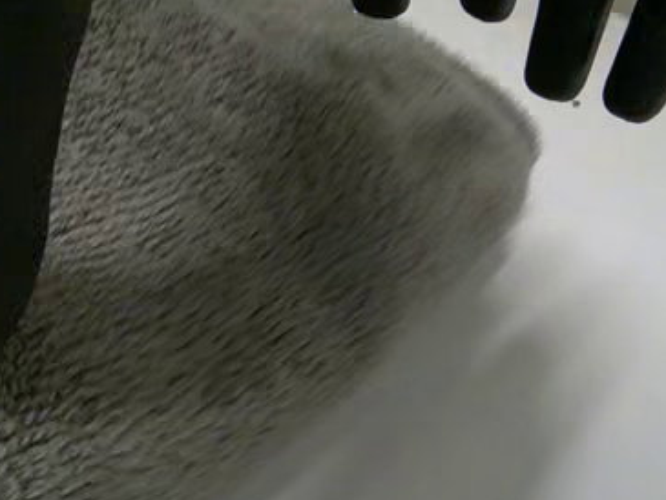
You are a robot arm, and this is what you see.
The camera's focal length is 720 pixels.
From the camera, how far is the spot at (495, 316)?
327 millimeters.
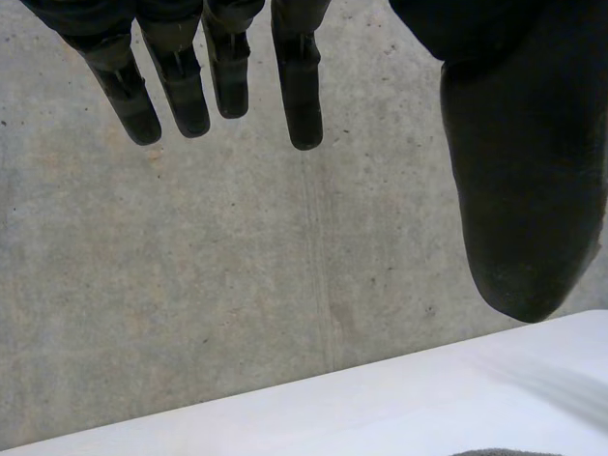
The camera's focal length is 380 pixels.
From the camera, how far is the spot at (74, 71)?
559 millimeters.
